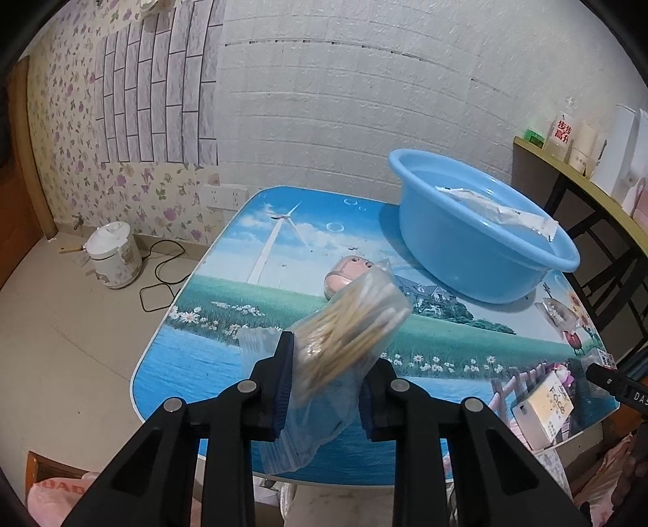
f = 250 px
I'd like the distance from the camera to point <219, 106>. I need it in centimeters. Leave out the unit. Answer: 57.0
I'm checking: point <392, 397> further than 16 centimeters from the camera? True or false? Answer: false
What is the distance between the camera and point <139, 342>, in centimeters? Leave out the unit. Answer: 68.0
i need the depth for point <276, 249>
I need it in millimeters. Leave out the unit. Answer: 249
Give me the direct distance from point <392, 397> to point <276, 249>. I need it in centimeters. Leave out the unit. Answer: 20.1
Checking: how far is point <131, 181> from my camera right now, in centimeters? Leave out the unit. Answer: 76.0
